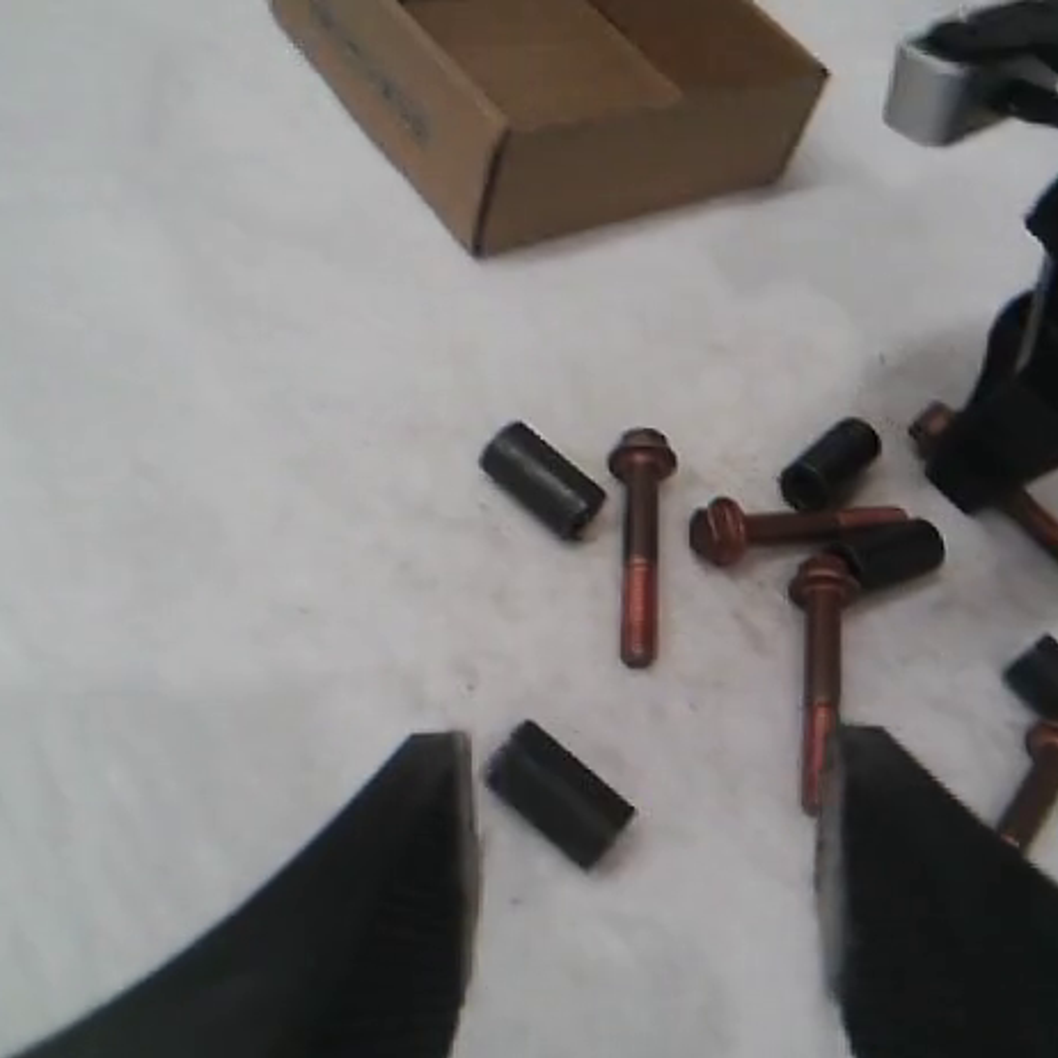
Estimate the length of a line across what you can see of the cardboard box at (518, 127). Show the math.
Actual size ≈ 16.4 cm
Edge pixels: (362, 127), (802, 127)
Size in pixels = 802 - 362 = 440 px
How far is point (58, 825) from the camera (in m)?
0.23
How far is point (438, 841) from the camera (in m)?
0.10
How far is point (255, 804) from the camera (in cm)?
24.7
